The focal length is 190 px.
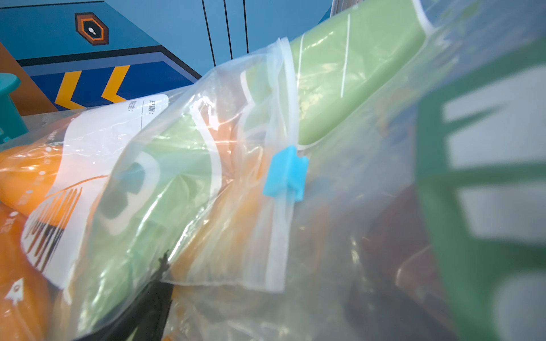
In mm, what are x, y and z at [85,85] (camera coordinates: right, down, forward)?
(-351, -146, 368)

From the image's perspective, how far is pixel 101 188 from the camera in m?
0.12

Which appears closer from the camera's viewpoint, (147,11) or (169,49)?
(147,11)

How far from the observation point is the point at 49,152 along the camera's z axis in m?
0.13

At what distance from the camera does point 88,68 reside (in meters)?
0.35

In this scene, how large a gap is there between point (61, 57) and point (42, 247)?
391mm

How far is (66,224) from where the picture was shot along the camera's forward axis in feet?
0.38

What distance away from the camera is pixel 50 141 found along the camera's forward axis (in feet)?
0.44

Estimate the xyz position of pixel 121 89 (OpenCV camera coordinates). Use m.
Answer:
(-0.297, -0.146, 0.389)

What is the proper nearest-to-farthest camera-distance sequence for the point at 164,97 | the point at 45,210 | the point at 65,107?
the point at 45,210
the point at 164,97
the point at 65,107

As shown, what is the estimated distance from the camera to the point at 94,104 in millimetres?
393

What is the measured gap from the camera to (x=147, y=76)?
0.39 metres

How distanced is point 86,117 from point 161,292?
0.14 metres

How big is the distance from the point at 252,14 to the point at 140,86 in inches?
10.35

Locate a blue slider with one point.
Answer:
(285, 174)

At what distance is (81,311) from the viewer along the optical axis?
0.293 ft

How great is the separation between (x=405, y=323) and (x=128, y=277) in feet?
0.40

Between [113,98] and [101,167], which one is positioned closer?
[101,167]
